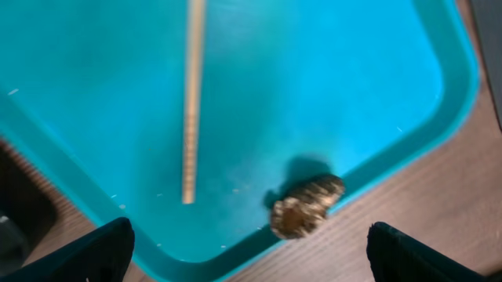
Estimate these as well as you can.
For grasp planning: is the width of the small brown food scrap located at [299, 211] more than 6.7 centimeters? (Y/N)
N.
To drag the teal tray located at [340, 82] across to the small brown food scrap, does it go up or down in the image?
Down.
